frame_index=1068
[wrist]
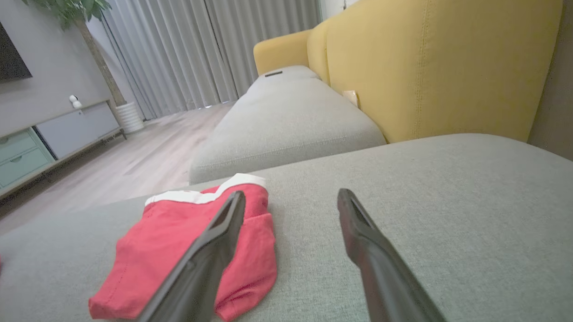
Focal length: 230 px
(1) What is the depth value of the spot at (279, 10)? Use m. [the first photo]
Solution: 3.275
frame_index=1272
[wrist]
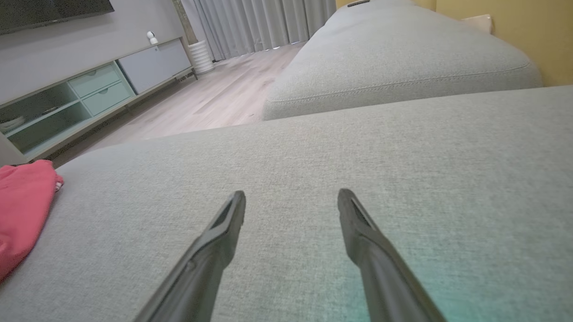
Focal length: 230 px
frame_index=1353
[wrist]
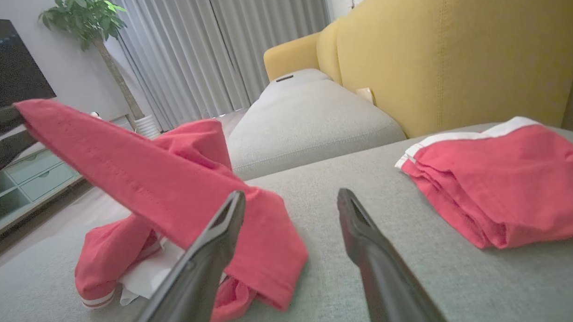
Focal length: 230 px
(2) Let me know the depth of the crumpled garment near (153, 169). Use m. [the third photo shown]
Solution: 0.167
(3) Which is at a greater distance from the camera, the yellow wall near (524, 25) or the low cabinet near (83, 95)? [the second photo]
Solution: low cabinet
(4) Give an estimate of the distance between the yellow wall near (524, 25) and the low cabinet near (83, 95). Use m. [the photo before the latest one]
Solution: 2.437
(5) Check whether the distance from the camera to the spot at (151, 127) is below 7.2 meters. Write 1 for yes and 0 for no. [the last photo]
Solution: 1
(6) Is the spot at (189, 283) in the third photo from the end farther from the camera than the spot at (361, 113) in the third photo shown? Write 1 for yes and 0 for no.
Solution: 0
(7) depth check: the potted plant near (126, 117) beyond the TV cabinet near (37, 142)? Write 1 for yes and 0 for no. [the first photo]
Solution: 1
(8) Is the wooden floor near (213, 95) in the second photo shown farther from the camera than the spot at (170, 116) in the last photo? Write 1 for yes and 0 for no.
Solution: 0
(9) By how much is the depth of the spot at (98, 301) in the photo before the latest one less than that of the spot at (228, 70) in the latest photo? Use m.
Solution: 3.442
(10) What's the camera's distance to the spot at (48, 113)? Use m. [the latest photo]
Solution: 0.155
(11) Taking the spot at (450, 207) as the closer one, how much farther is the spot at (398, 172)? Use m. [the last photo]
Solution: 0.091
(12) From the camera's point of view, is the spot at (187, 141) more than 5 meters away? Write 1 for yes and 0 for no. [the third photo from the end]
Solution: 0
